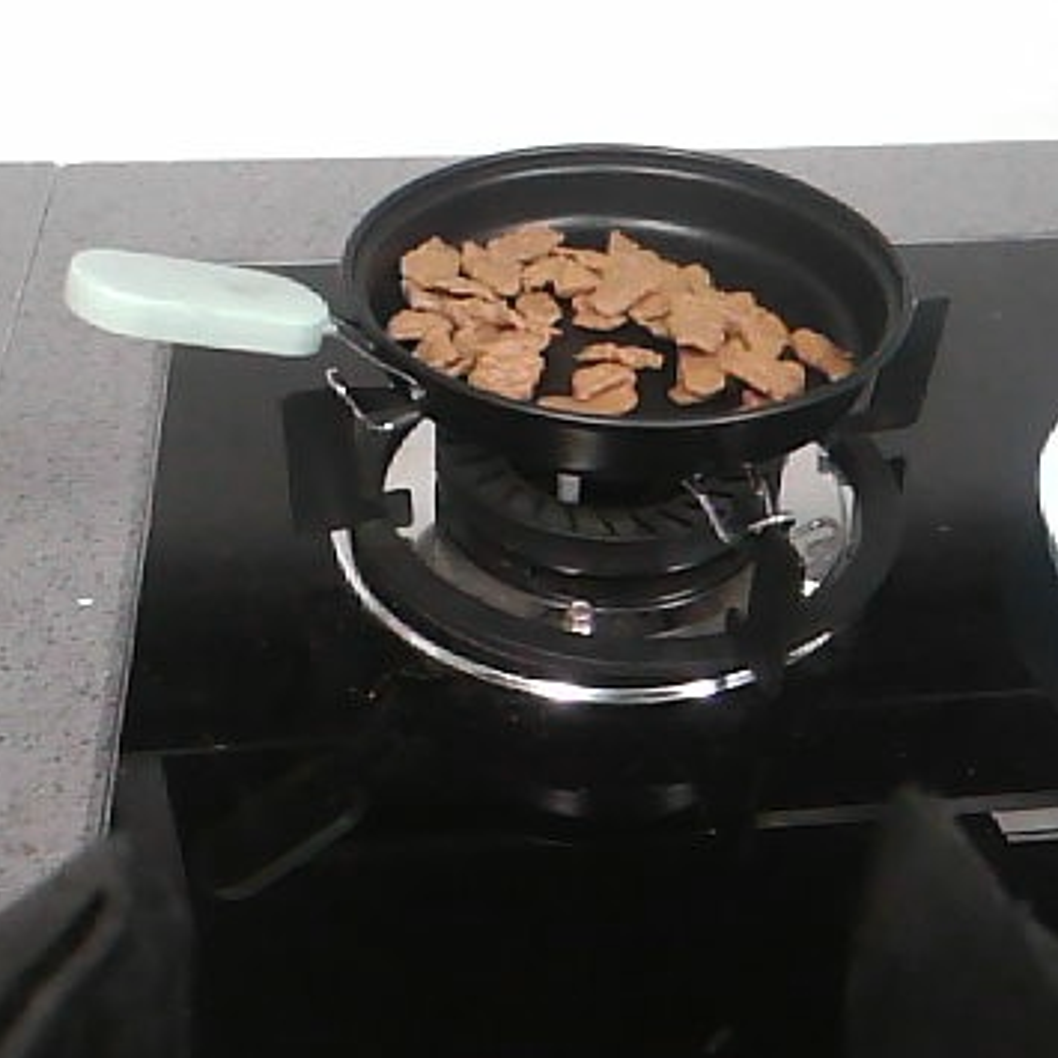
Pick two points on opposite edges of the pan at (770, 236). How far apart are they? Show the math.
Real size ≈ 22.3 cm
Edges: (75, 312), (910, 312)
Size in pixels = 910 - 75 = 835 px
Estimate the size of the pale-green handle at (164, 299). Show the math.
Real size ≈ 6.2 cm
Edges: (68, 284), (330, 325)
Size in pixels = √((330 - 68)² + (325 - 284)²) = 265 px
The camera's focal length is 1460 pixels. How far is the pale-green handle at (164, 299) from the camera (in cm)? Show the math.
Distance = focal length · real size / size in pixels = 1460 · 6.2 / 265 = 34.2 cm
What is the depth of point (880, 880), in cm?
11.6
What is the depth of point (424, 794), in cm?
38.8
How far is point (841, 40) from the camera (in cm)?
65.9
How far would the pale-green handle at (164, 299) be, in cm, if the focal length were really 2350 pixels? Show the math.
Distance = focal length · real size / size in pixels = 2350 · 6.2 / 265 = 55.0 cm
